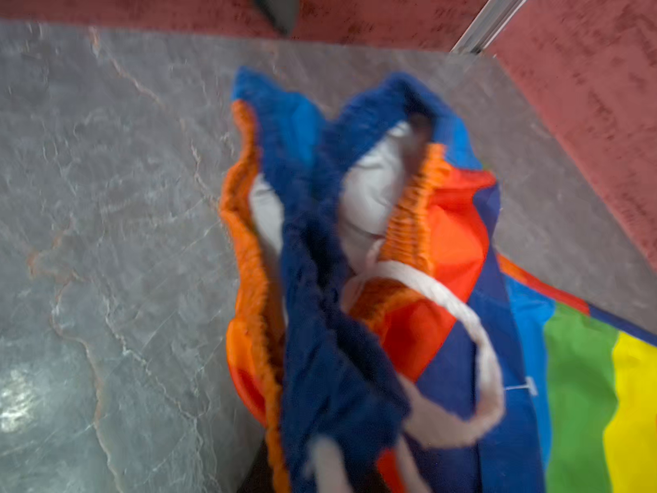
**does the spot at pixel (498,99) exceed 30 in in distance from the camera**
No.

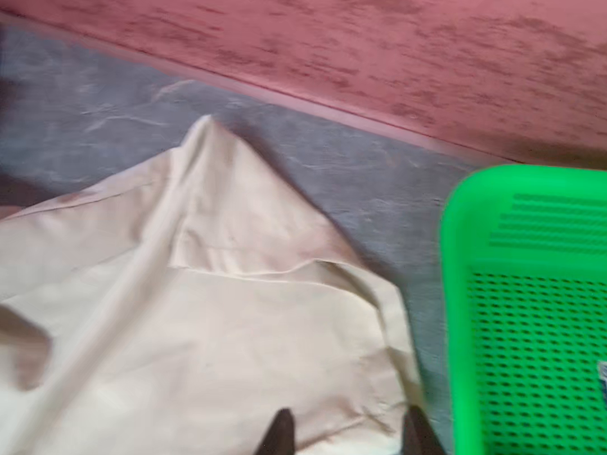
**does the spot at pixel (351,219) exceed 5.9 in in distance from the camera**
Yes.

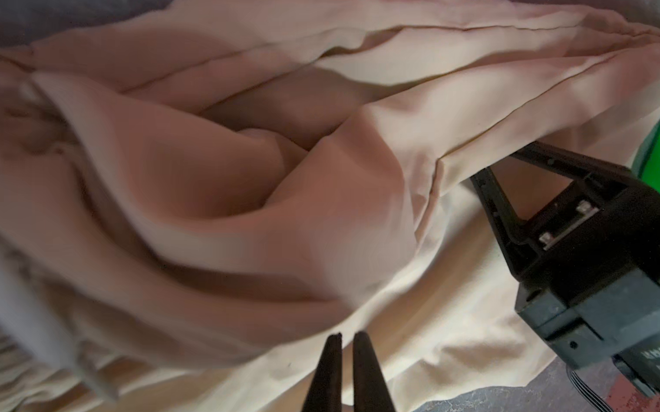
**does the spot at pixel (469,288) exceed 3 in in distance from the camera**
Yes.

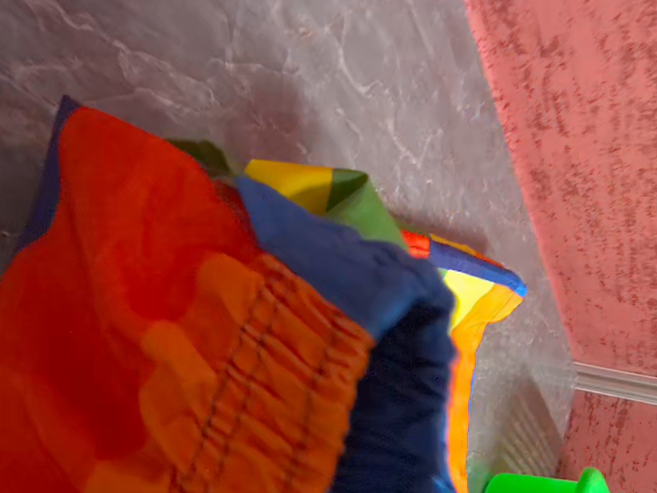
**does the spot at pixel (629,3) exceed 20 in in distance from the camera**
No.

